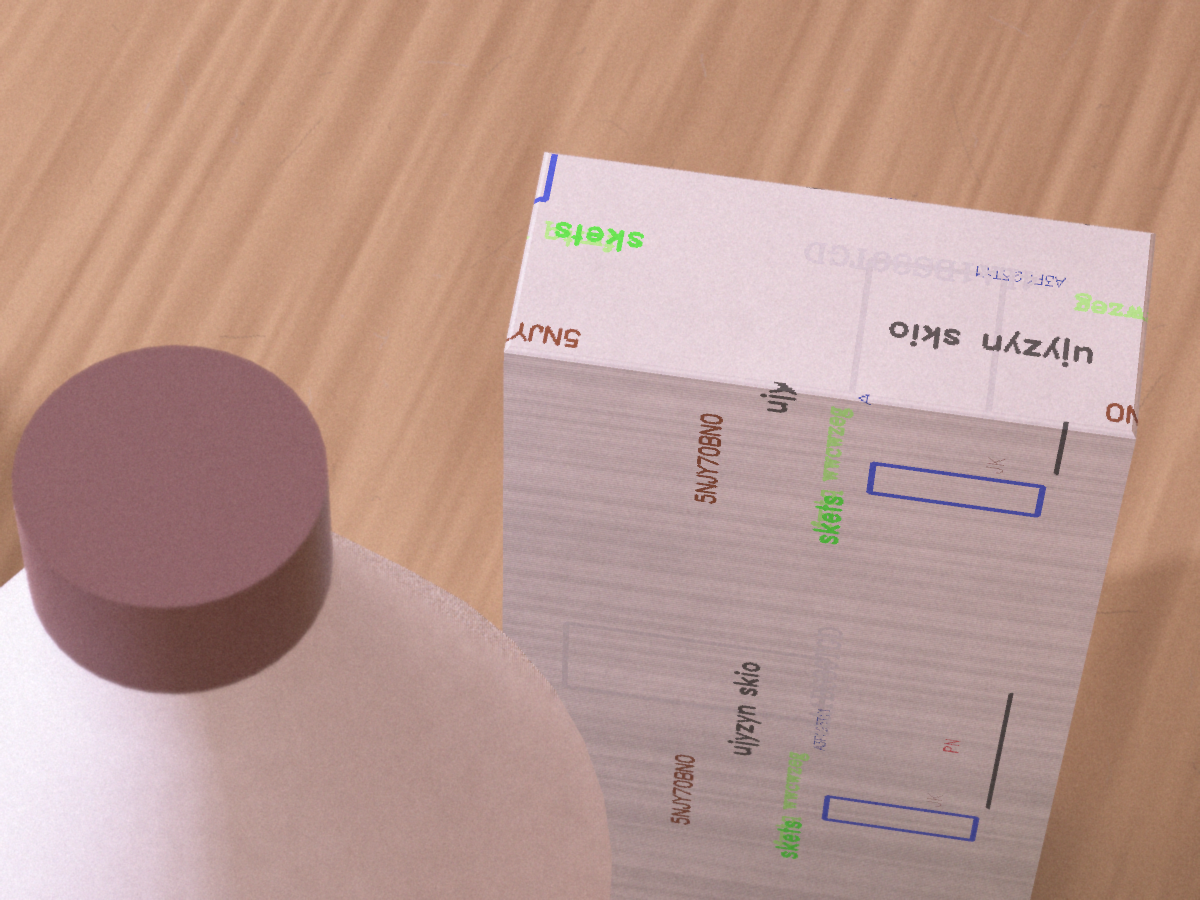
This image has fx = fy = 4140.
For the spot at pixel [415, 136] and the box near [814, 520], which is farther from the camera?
The spot at pixel [415, 136].

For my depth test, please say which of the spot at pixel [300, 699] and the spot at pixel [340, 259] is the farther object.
The spot at pixel [340, 259].

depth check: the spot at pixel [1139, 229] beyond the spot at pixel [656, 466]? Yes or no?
Yes.

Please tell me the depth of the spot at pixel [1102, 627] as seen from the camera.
29.6 inches.

